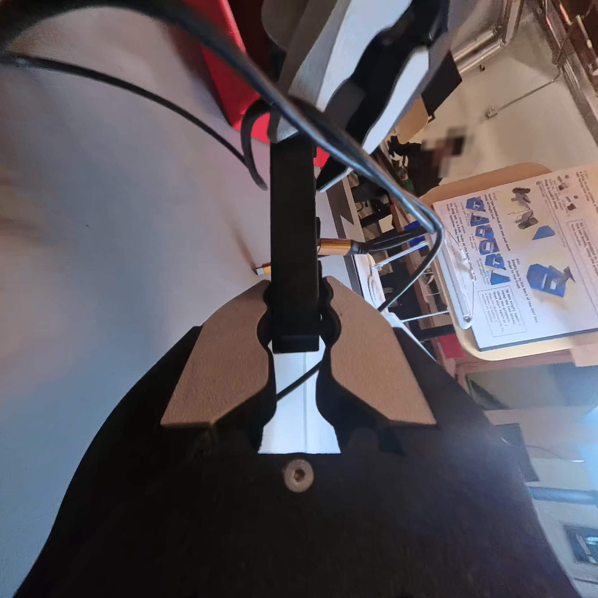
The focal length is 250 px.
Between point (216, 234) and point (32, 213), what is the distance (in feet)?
0.372

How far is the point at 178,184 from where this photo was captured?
0.649 ft

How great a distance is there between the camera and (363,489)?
0.047m

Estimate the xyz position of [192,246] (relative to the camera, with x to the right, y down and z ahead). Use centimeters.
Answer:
(-8.2, -4.1, 19.4)

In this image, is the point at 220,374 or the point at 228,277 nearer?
the point at 220,374

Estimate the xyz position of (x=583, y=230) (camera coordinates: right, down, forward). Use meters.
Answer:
(0.493, -0.118, 0.435)

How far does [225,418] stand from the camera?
64 millimetres

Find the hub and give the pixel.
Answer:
[291,210]

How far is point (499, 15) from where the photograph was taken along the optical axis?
3520 millimetres

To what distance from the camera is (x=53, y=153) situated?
13.4cm

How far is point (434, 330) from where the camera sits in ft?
4.245

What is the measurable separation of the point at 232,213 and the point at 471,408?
23.7cm

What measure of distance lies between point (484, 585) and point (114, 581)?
5.5cm

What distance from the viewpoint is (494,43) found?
371.4 cm

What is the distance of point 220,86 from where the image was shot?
265mm

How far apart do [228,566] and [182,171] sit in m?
0.238

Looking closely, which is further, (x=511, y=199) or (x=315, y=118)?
(x=511, y=199)

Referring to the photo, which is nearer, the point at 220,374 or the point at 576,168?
the point at 220,374

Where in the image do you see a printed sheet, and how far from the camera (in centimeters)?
[517,258], 44.5 centimeters
